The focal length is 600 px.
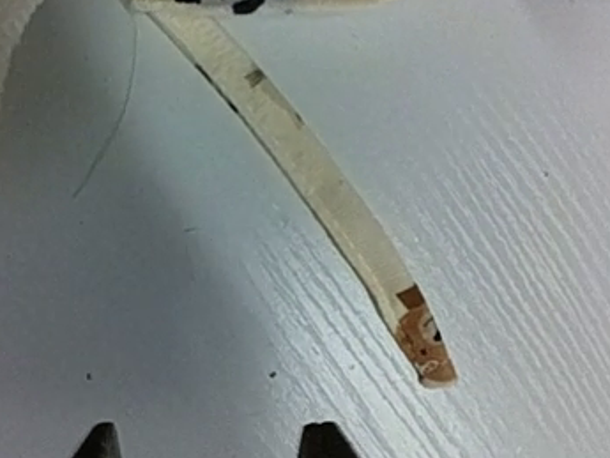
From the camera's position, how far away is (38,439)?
14.7cm

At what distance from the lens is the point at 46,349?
0.147 metres

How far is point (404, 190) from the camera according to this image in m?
0.160

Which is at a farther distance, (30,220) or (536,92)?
(536,92)

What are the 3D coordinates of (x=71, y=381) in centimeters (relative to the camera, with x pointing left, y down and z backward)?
(6.0, 4.2, -14.8)

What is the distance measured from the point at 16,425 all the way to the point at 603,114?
0.633 ft

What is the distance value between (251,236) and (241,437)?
0.055 meters

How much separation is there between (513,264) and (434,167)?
3.7cm

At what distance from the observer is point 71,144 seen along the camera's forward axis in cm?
14.6

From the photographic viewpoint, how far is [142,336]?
0.494 ft

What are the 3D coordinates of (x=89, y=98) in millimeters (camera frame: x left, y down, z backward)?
(56, -33, -146)

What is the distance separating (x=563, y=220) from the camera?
6.62 inches

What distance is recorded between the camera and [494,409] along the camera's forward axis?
167 millimetres

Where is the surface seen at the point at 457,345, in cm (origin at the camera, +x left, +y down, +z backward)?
(-4.3, 3.3, -16.4)

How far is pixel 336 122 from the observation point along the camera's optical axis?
15.6 centimetres

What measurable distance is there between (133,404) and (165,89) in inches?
3.29

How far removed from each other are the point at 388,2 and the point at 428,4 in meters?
0.012

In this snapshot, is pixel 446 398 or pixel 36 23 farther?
pixel 446 398

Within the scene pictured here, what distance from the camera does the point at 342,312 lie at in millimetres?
158

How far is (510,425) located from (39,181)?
0.150 meters
